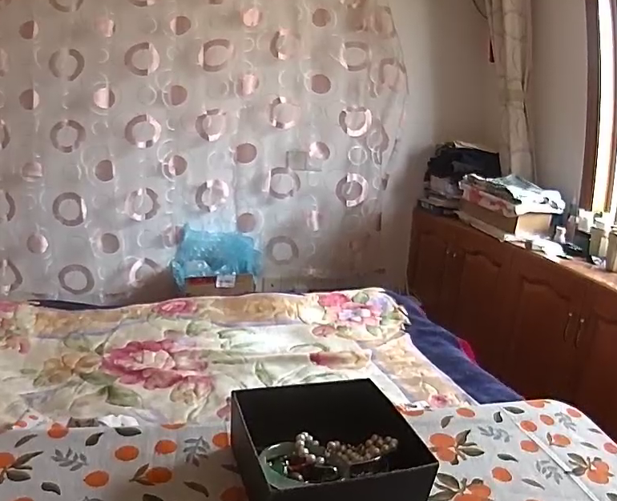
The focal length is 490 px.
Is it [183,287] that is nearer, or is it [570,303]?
[570,303]

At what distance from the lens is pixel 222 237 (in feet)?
7.154

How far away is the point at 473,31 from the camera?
7.700ft

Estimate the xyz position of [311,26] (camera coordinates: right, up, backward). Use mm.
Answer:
(44, 1033, -2096)

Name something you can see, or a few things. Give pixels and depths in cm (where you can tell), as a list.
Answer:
- black open box (344, 498): 29.5 cm
- pearl strand (371, 451)
- floral quilt (191, 350): 121.8 cm

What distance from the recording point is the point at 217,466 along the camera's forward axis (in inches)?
14.63

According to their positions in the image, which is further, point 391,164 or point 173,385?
point 391,164

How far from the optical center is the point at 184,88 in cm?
200.5

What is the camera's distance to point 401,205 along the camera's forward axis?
2422 mm

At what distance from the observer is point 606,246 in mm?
1641

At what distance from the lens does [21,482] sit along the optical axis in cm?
31.6

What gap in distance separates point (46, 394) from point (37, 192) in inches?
48.60

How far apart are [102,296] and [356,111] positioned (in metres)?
1.420

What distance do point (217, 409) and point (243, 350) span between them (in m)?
0.301

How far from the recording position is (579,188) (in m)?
1.917

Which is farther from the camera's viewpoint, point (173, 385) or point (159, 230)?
point (159, 230)

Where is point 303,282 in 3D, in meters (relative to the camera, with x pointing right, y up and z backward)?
(-0.025, -0.152, -2.321)

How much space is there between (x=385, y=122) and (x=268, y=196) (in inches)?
26.01
